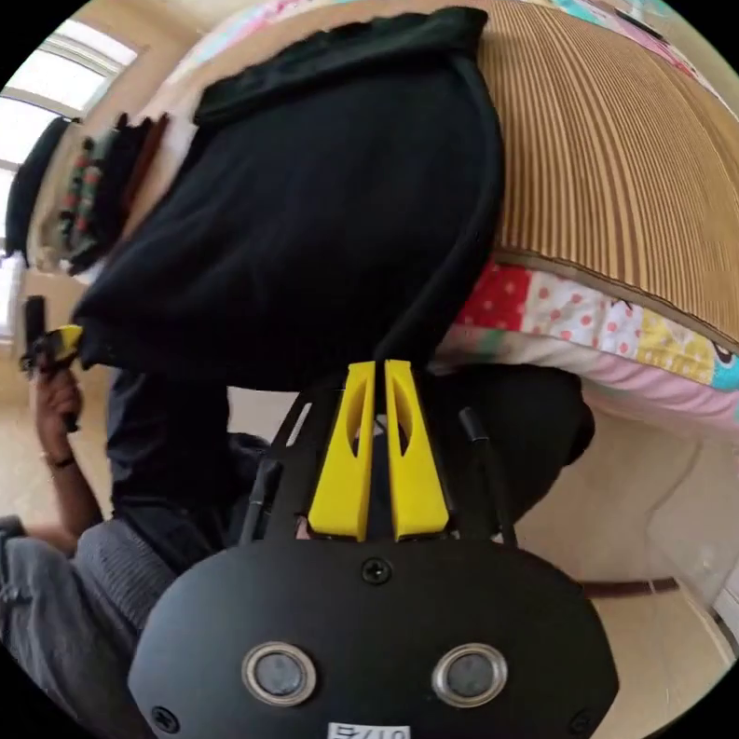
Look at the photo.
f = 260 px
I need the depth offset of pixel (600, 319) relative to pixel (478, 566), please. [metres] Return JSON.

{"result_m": 0.121}

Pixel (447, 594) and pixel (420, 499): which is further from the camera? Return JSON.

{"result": "pixel (420, 499)"}

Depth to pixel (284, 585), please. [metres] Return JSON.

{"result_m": 0.040}

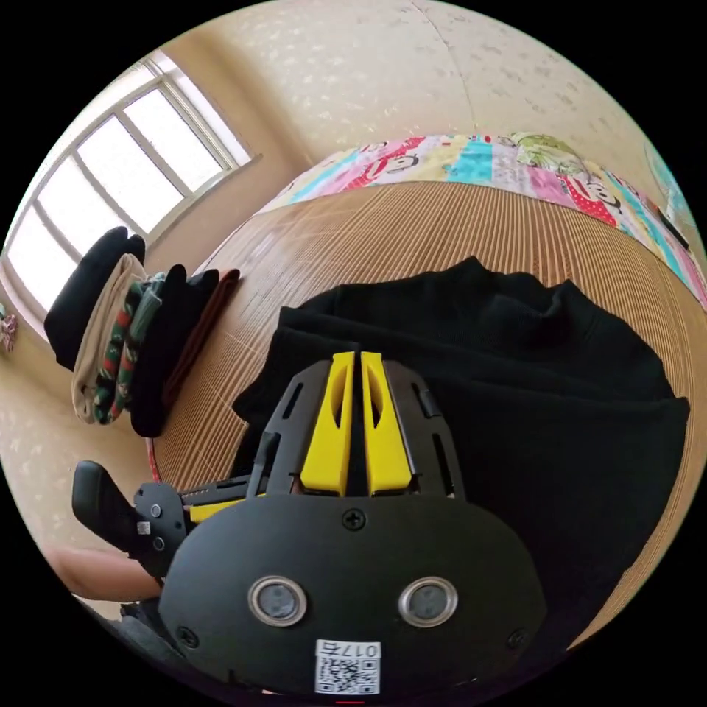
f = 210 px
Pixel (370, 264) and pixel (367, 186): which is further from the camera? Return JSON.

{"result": "pixel (367, 186)"}

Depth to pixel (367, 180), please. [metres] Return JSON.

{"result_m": 0.519}

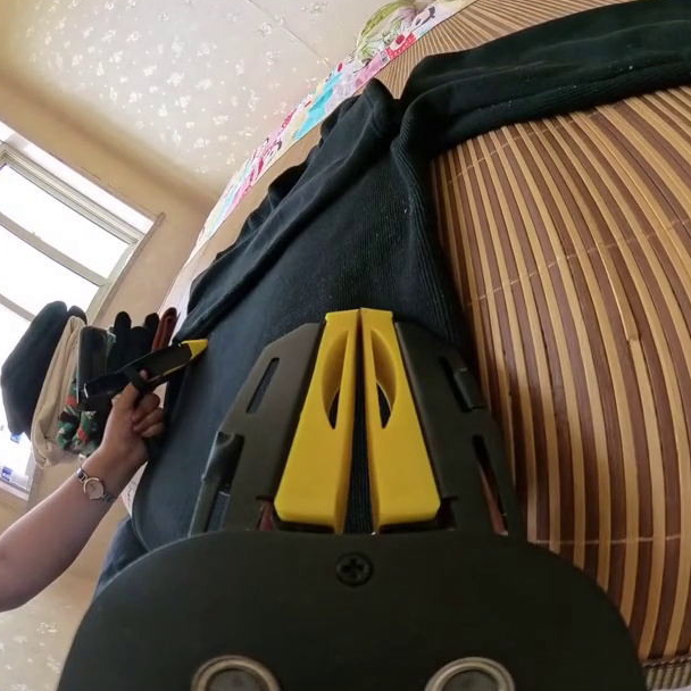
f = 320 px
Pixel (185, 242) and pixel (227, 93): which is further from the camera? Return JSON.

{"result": "pixel (185, 242)"}

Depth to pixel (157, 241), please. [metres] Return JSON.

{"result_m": 1.866}

